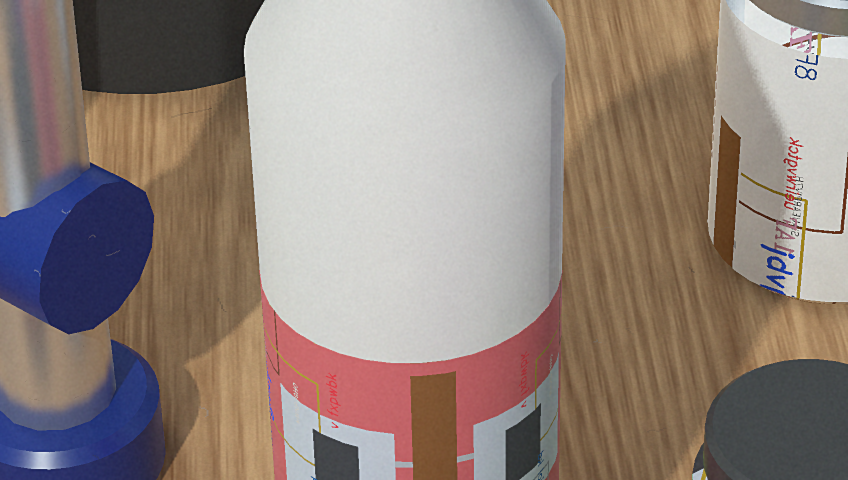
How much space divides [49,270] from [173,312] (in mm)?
166

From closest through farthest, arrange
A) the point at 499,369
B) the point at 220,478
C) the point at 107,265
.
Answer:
1. the point at 499,369
2. the point at 107,265
3. the point at 220,478

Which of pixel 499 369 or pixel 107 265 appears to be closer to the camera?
pixel 499 369

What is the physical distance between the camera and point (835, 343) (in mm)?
1004

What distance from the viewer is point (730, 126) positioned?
99.6cm

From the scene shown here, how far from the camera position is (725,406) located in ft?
2.46

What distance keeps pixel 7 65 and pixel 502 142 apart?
182 millimetres

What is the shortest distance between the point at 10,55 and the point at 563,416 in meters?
0.26

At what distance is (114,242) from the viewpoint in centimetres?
88.4

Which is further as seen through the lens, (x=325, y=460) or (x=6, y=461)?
(x=6, y=461)

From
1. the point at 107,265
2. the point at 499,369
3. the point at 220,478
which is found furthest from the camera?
the point at 220,478

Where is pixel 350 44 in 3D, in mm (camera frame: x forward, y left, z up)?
(714, 19, 51)

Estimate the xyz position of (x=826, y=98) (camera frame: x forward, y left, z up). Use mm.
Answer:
(957, -140, 49)

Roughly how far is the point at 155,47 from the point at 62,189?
0.860ft

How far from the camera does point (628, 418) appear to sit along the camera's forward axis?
97.4 centimetres

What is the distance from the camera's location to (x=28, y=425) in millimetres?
924

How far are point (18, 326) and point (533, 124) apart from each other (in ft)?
0.78

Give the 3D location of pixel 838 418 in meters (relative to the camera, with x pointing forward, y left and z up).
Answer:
(0.746, -0.113, -0.049)

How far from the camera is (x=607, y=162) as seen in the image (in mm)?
1092

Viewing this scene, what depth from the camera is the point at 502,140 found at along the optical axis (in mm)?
727

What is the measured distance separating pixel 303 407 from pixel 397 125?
113 mm

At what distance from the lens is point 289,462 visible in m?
0.82

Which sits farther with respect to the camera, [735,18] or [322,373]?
[735,18]
